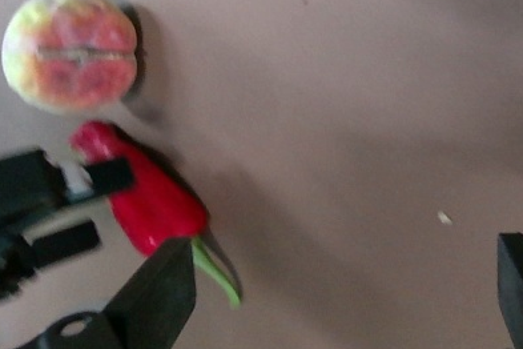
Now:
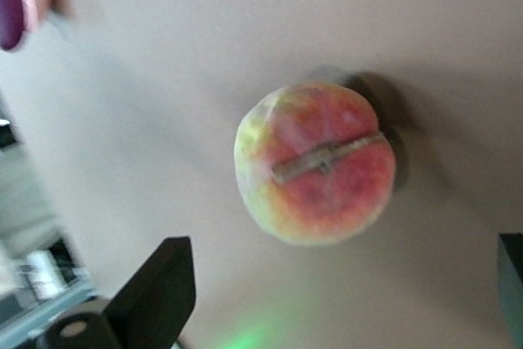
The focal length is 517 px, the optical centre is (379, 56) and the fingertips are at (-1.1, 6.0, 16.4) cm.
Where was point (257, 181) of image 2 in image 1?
[21, 51]
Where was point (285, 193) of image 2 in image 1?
[40, 67]
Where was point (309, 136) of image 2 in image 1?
[78, 37]
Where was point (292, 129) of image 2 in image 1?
[66, 27]
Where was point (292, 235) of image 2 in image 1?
[31, 96]
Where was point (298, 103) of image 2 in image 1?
[81, 11]
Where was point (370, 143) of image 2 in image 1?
[122, 59]
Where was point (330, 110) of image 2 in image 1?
[102, 25]
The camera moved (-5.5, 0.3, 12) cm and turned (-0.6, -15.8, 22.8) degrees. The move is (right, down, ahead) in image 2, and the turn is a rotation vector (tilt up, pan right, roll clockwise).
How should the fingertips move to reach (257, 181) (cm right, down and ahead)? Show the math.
In image 1: (21, 51)
Lens distortion: small
Corrected for the turn = (21, 51) rotated by (0.6, 15.8, -22.8) degrees = (220, 142)
Disparity in y = 142 - 181 = -39 px
Pixels from centre = 142 - 56 = 86 px
Depth = (focal length * move down - pixels from centre * move ahead) / disparity = (517 * 0.3 - 86 * 12) / (-39) = (155.1 - 1032) / (-39) = -876.9 / (-39) = 22.5 cm
Right of the camera = (x - centre x) * depth / focal length = (257 - 379) * 22.5 / 517 = -5.3 cm
Down from the camera = (y - centre y) * depth / focal length = (181 - 56) * 22.5 / 517 = 5.4 cm
From the fingertips = (right, down, depth) - fingertips = (-5.3, 5.4, 22.5) - (-1.1, 6.0, 16.4) = (-4.2, -0.6, 6.1) cm
Would the fingertips close on that exact spot? no
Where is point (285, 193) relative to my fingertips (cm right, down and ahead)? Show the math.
In image 1: (40, 67)
Lens distortion: too large to triangulate
Depth ≈ 22.6 cm
Right of the camera = (x - centre x) * depth / focal length = (285 - 379) * 22.6 / 517 = -4.1 cm
Down from the camera = (y - centre y) * depth / focal length = (193 - 56) * 22.6 / 517 = 6.0 cm
From the fingertips = (right, down, depth) - fingertips = (-4.1, 6.0, 22.6) - (-1.1, 6.0, 16.4) = (-3.0, 0.0, 6.2) cm
Would the fingertips close on that exact spot? no
